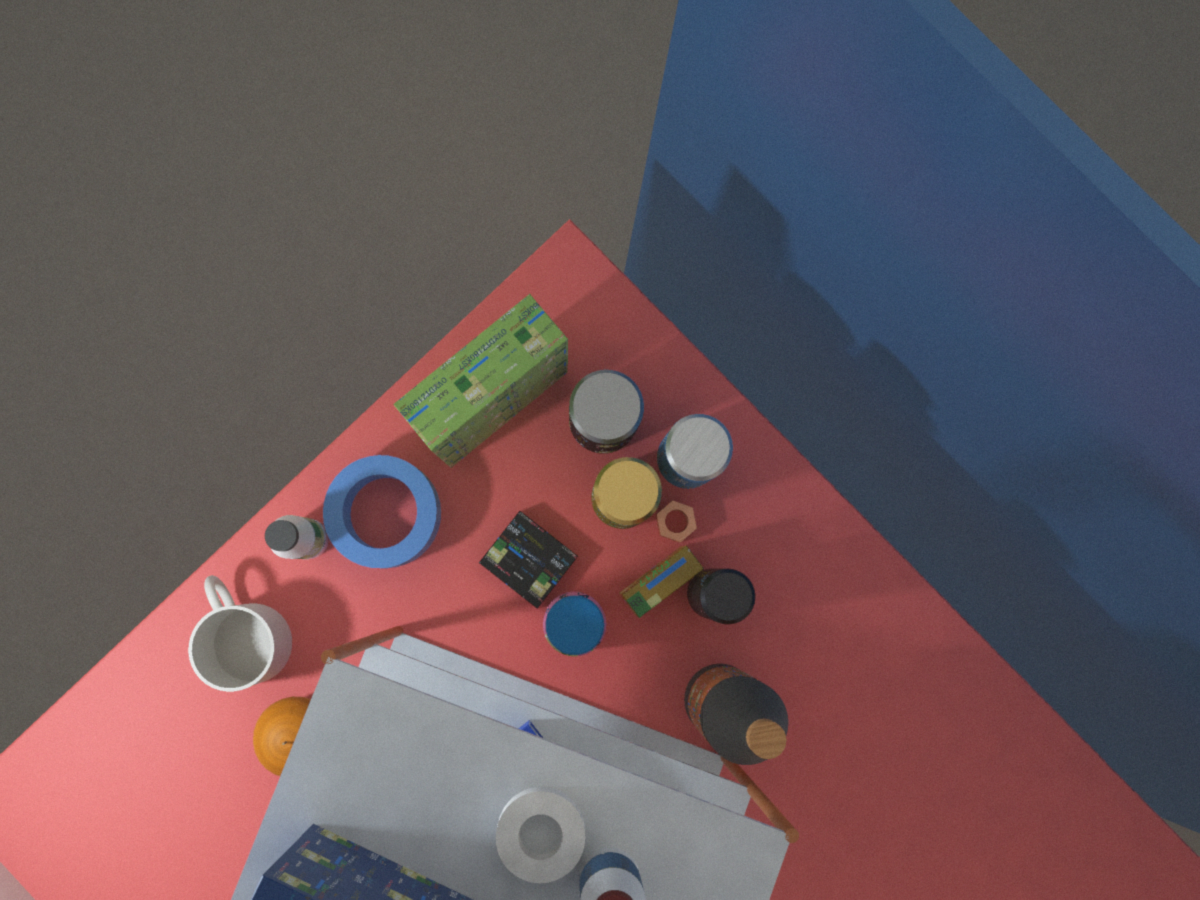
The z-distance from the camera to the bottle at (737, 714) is 1.05m.
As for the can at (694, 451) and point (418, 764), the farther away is the can at (694, 451).
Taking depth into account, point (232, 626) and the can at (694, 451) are 0.52m apart.
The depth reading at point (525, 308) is 1.12m.
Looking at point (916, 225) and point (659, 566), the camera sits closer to point (916, 225).
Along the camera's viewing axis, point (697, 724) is 1.16m out.
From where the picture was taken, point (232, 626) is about 1.26m away.
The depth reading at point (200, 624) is 1.19m.
